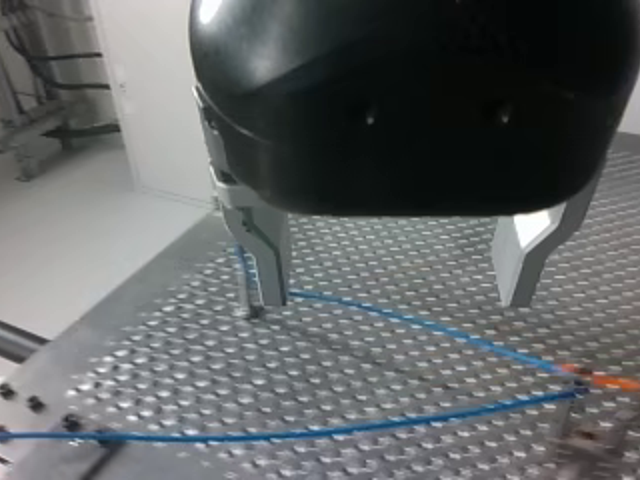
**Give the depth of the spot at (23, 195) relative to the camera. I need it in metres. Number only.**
2.10

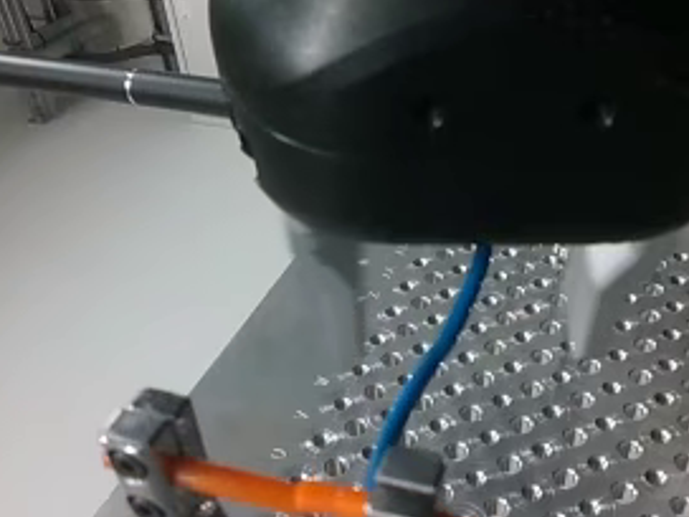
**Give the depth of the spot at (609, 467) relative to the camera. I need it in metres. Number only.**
0.27

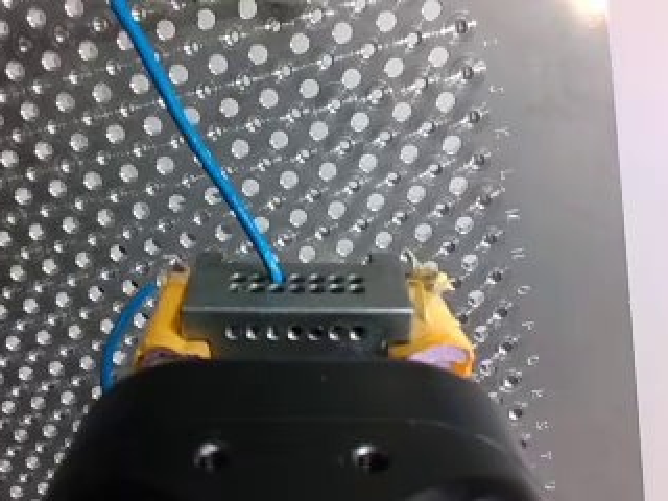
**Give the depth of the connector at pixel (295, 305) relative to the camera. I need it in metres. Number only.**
0.12

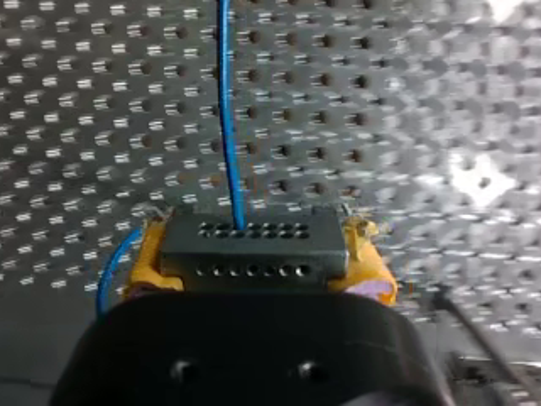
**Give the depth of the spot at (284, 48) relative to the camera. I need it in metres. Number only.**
0.28

